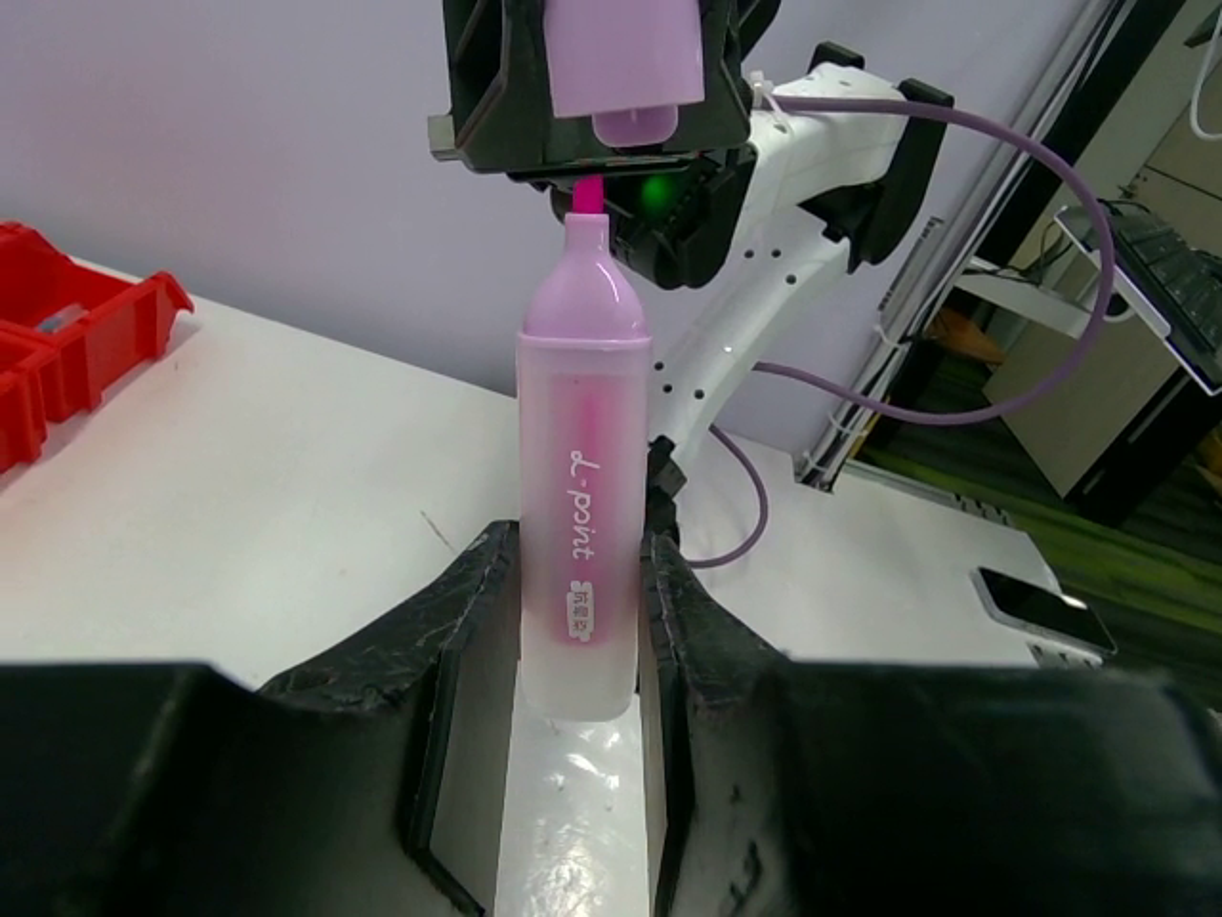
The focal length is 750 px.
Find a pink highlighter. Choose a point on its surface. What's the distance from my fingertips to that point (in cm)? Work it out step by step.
Where the fingertips would meet: pixel (580, 549), depth ≈ 14.9 cm
Pink highlighter: pixel (583, 342), depth ≈ 12.3 cm
Forward = object depth - fingertip depth = 12.3 - 14.9 = -2.6 cm
Right of the fingertips ≈ 0.2 cm
Down from the fingertips ≈ -3.7 cm
Total distance = √(forward² + right² + down²) = √((-2.6)² + 0.2² + (-3.7)²) = 4.5 cm
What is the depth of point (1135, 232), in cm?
57.6
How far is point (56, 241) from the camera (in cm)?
76.6
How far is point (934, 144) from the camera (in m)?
0.463
